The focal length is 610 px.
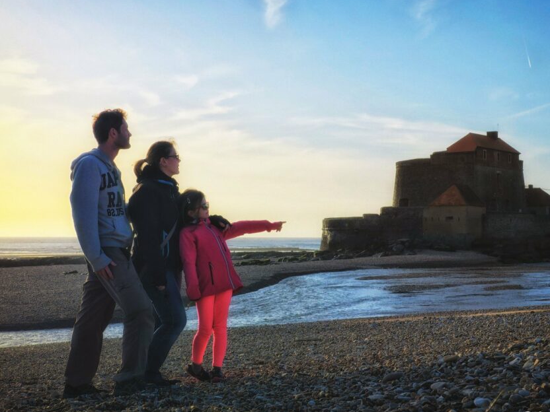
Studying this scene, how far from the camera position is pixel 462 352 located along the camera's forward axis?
5014mm

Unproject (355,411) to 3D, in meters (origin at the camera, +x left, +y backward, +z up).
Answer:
(-0.46, -3.41, -1.16)

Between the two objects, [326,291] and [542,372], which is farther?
[326,291]

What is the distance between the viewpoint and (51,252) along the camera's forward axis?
54.2 metres

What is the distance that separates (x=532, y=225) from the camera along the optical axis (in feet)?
131

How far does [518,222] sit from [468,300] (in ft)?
96.1

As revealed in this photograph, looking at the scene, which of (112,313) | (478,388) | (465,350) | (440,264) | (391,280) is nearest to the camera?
(478,388)

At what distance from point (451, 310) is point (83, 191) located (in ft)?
26.4

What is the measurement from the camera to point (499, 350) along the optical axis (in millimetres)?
4876

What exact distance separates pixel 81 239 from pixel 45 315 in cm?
765

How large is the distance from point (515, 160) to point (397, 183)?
29.7 feet

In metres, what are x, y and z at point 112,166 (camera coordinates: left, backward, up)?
(1.12, -4.22, 0.27)

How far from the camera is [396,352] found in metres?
5.47

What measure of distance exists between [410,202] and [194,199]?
41.3 meters

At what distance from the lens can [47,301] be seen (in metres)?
12.6

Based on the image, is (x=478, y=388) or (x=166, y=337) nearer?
(x=478, y=388)

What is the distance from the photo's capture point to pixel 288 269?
2332 cm

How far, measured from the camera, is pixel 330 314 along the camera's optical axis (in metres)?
10.9

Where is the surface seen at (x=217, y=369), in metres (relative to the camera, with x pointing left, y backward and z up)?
(0.44, -4.66, -1.25)

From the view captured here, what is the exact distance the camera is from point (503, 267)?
26202mm

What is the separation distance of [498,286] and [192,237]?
524 inches

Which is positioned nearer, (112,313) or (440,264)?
(112,313)

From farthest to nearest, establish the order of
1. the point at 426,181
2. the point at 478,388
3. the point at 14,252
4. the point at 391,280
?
1. the point at 14,252
2. the point at 426,181
3. the point at 391,280
4. the point at 478,388
